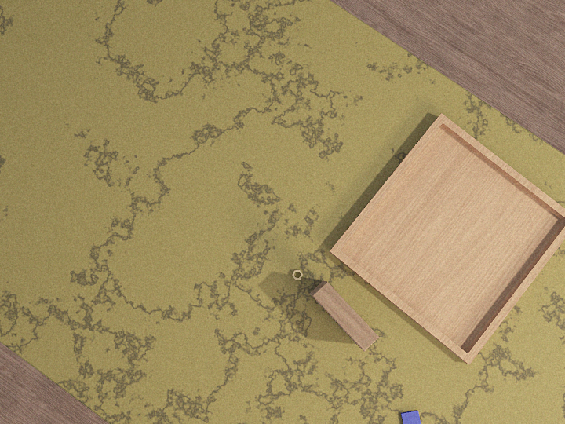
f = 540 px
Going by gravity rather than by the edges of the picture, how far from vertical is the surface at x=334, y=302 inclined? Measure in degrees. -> 90 deg
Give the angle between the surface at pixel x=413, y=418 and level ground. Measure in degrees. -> 0 deg
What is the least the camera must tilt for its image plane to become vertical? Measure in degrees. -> 83 deg
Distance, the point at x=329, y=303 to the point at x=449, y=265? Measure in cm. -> 14.3 cm
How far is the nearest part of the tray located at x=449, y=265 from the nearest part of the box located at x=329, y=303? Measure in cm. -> 2.7 cm
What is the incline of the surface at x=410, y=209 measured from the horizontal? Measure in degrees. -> 0 deg
